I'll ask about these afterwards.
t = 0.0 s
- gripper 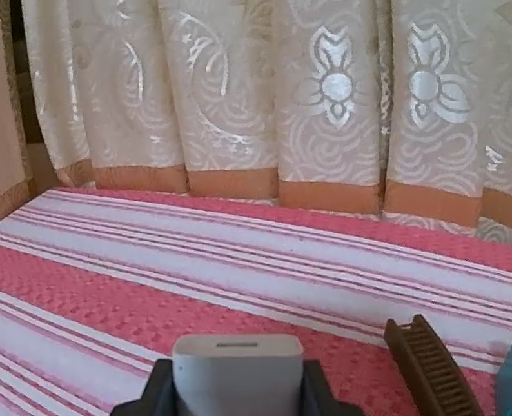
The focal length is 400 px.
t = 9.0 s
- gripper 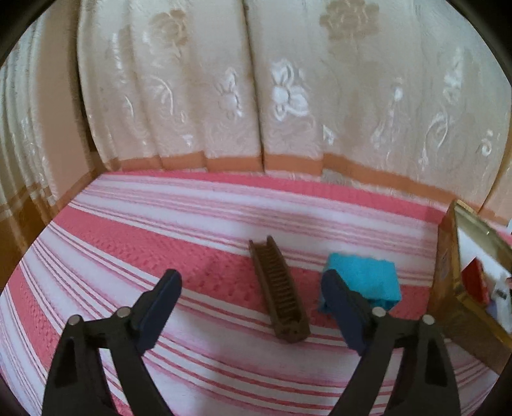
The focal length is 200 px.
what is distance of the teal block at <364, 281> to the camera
Approx. 4.9 inches

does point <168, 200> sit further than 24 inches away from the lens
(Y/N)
N

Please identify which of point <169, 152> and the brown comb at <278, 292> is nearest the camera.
The brown comb at <278, 292>

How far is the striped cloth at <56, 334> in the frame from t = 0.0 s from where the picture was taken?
Approx. 8.7 inches

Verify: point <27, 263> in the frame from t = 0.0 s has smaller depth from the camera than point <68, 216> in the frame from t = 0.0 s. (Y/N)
Y

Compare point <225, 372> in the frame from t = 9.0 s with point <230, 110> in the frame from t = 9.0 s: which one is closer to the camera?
Point <225, 372> in the frame from t = 9.0 s

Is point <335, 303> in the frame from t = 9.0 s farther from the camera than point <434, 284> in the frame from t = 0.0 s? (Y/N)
N

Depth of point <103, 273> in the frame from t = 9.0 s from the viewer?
Approx. 6.6 inches

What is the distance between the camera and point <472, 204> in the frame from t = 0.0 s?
Approx. 12.3 inches

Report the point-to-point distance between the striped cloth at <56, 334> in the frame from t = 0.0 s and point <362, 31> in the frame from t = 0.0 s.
Approx. 12.0 inches

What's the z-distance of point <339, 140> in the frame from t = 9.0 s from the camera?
Approx. 10.2 inches

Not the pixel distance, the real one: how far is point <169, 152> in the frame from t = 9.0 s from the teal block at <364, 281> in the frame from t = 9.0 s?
Approx. 13.5 inches

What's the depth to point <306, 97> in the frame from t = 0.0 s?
Approx. 12.6 inches

